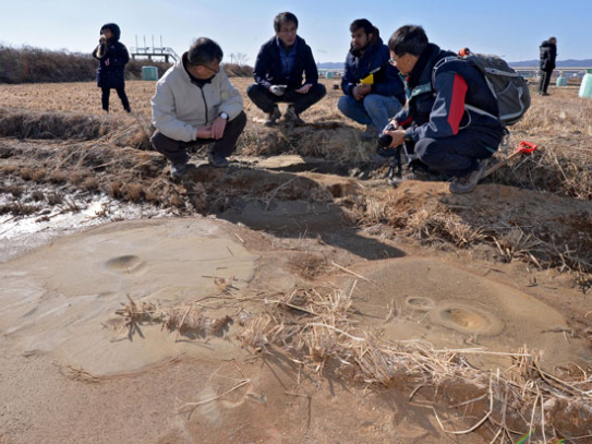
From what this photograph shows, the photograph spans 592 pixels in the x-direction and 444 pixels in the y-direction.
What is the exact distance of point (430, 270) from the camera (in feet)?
9.08

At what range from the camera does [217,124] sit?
12.8 ft

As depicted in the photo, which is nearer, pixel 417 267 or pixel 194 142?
pixel 417 267

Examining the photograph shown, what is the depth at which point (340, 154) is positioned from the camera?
4.77 metres

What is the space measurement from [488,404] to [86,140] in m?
5.59

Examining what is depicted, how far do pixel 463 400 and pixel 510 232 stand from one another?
1.63 metres

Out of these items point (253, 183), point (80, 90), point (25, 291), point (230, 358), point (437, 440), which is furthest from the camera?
point (80, 90)

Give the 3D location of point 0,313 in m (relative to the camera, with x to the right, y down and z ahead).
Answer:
(-1.57, 0.49, 2.31)

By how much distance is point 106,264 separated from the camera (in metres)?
2.81

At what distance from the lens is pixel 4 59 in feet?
56.3

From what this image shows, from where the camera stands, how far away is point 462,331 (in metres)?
2.17

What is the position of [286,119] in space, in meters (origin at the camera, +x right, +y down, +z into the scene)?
(-0.12, -1.33, 5.53)

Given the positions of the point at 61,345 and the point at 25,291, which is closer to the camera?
the point at 61,345

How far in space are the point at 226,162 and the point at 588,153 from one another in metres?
3.37

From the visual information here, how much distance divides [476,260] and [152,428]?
2265 millimetres

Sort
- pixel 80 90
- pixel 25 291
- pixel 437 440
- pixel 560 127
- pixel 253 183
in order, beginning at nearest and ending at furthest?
pixel 437 440 → pixel 25 291 → pixel 253 183 → pixel 560 127 → pixel 80 90

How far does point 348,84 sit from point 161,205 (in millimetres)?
2473

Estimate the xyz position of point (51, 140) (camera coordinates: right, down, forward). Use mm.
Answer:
(-3266, -1095, 5793)

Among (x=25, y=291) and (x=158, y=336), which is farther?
(x=25, y=291)

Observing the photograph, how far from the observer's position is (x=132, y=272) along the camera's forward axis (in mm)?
2715

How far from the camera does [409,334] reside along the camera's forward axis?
6.96 feet

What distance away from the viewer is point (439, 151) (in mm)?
3181

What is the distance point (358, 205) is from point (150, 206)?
187cm
